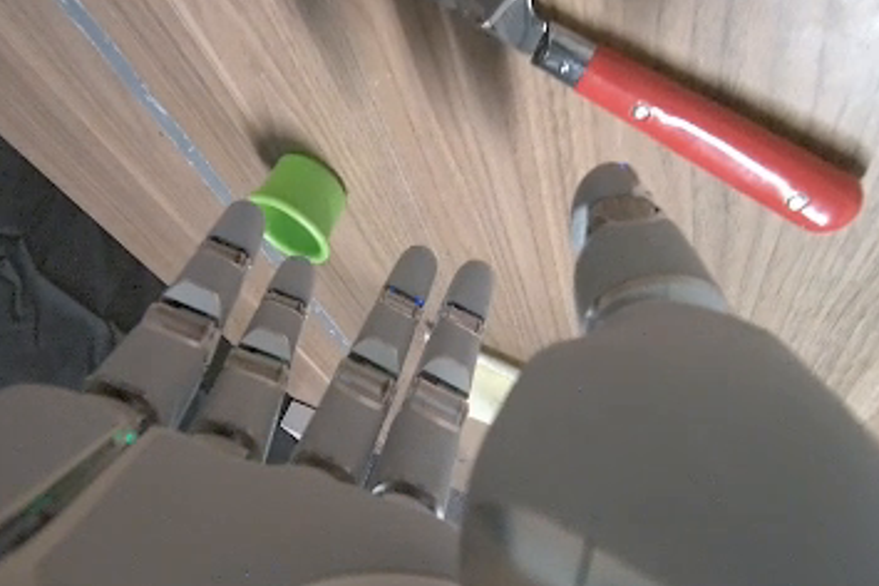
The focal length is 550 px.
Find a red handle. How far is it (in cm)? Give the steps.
Location: (753, 157)
Opposite edges: (588, 62), (852, 216)
Span in the image = √((852 − 588)² + (216 − 62)²) = 306 px
True span ≈ 8.8 cm
Depth = focal length × true span ÷ span in the image = 550 × 8.8 ÷ 306 = 15.8 cm
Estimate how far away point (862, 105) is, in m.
0.147
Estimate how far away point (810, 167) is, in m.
0.160
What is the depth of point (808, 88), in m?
0.149
